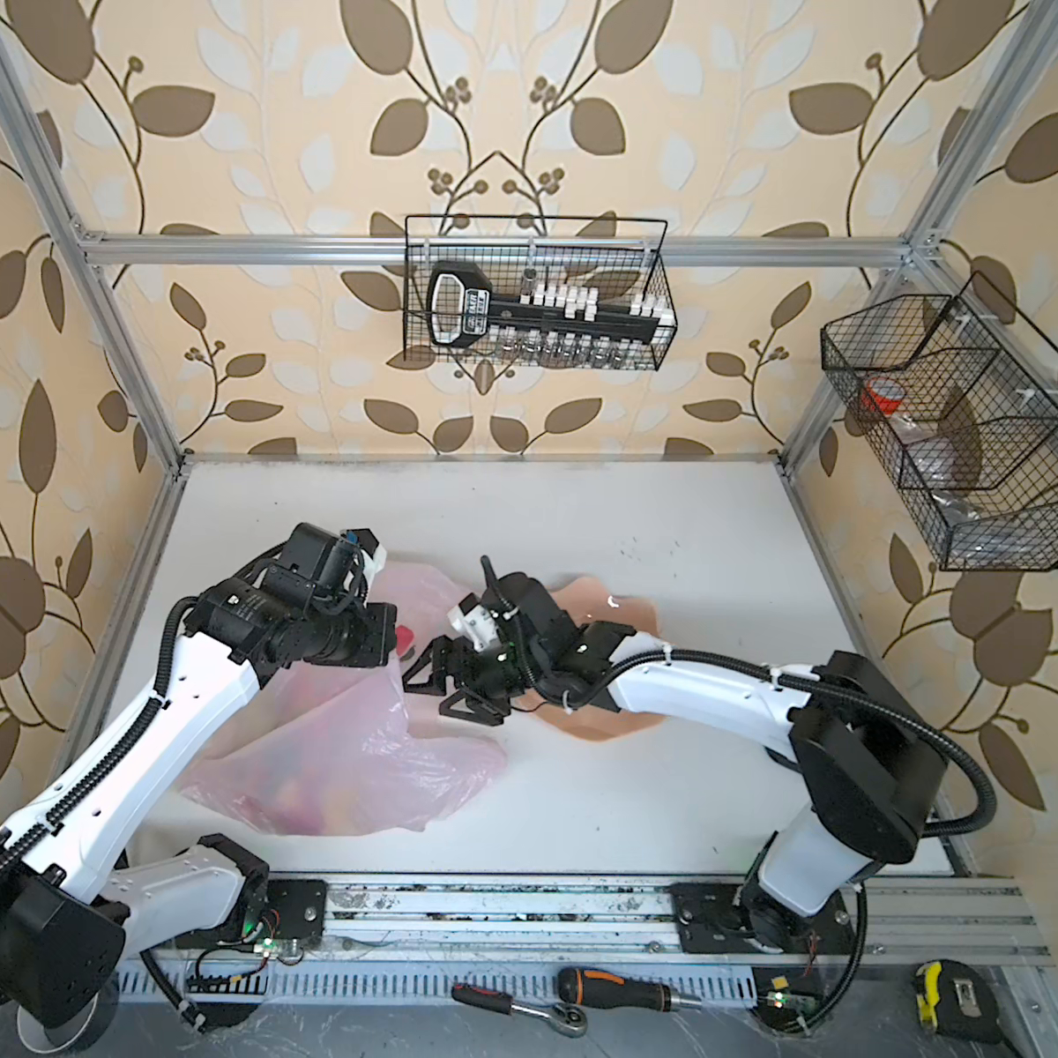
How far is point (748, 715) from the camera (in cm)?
50.4
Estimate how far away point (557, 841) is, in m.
0.845
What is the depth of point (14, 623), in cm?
83.1
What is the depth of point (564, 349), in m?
0.895
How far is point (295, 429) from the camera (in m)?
1.211
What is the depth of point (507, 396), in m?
1.150
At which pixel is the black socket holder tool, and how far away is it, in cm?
(463, 306), 85.2 cm
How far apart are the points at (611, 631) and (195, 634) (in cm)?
38.5
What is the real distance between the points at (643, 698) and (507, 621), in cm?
14.7
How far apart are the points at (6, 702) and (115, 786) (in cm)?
51.5
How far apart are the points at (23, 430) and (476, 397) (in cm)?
69.0
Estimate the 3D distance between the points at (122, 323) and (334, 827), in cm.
83.1
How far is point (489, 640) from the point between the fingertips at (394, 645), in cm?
11.6
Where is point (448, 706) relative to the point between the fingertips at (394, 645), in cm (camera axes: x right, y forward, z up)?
6.4, 6.1, -8.9
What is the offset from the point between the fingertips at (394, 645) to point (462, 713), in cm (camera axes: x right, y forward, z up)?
8.1, 4.1, -9.2
